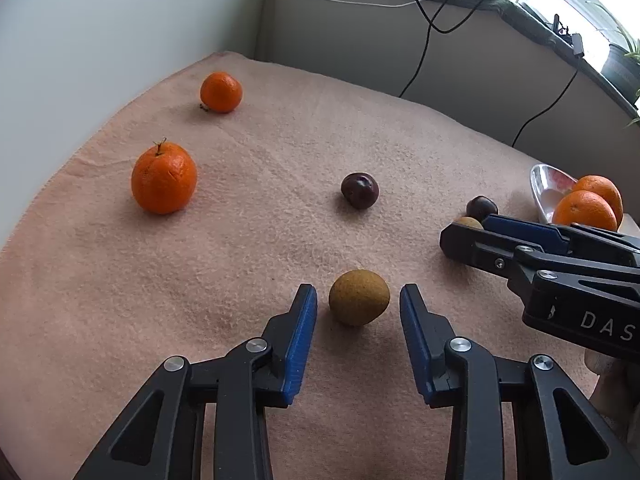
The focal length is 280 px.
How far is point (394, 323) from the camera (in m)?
0.131
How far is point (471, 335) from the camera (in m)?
0.137
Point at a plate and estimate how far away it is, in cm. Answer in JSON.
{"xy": [551, 184], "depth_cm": 25.7}
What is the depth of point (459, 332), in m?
0.137
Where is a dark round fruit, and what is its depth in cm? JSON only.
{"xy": [360, 188], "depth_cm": 17.0}
